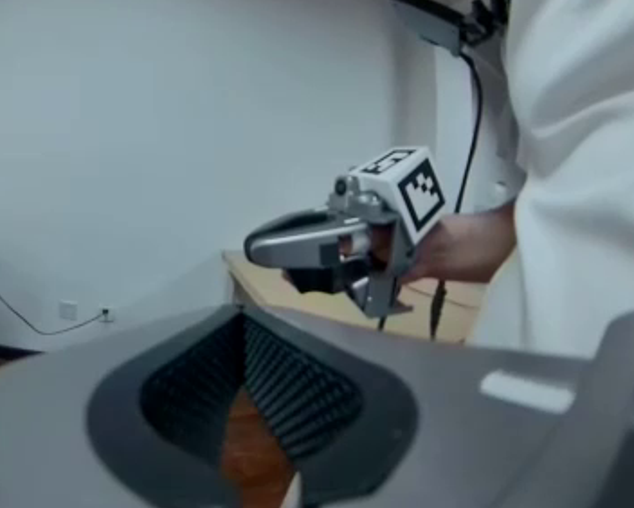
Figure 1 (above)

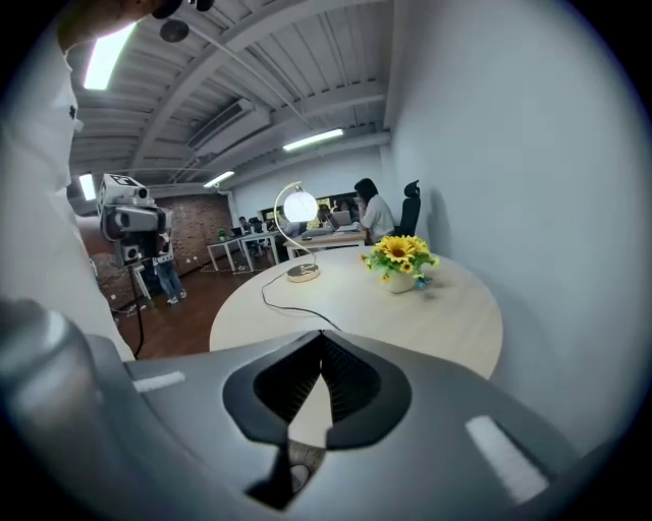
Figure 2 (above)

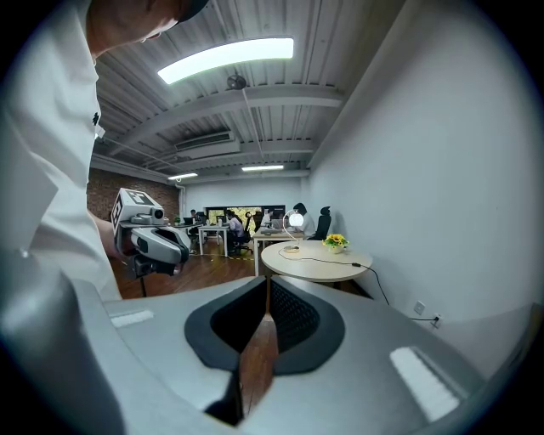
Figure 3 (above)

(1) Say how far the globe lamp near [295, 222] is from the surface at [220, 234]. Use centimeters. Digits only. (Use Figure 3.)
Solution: 307.1
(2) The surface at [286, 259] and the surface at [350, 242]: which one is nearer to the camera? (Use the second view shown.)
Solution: surface at [350, 242]
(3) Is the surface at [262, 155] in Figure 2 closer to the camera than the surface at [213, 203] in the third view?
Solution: Yes
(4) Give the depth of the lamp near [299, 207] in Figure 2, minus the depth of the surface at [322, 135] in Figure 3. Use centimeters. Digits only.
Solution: -171.7
